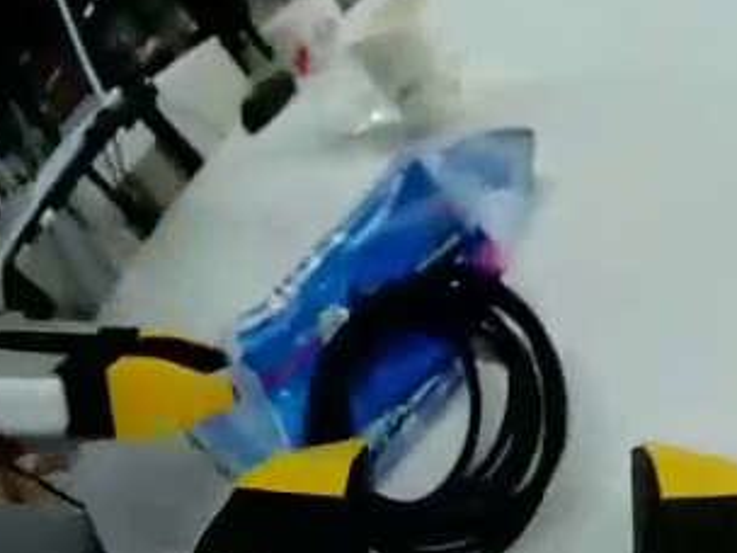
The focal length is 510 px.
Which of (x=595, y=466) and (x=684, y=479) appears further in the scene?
(x=595, y=466)

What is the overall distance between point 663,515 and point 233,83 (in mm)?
2042

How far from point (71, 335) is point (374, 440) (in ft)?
0.513

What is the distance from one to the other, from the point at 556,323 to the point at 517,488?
0.226 ft

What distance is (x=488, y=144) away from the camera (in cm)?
24.0

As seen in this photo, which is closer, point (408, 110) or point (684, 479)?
point (684, 479)

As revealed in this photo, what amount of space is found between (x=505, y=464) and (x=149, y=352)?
171 millimetres

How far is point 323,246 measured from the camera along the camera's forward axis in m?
0.287

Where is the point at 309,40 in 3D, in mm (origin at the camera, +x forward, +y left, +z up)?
(339, 49, 165)

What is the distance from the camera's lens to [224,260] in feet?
1.329

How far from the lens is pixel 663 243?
17.5 cm

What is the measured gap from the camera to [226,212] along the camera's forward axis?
467mm

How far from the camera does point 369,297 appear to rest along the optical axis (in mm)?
221

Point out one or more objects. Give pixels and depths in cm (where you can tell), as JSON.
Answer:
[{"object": "cable", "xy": [478, 411]}, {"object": "packet", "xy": [381, 268], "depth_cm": 23.2}, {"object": "bottle", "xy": [296, 25], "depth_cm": 33.2}]

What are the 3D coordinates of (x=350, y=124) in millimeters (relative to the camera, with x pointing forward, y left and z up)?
(420, 18, 126)

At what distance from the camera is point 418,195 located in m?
0.229

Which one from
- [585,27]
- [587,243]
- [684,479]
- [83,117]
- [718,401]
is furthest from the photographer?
[83,117]

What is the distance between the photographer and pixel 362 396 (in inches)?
8.26
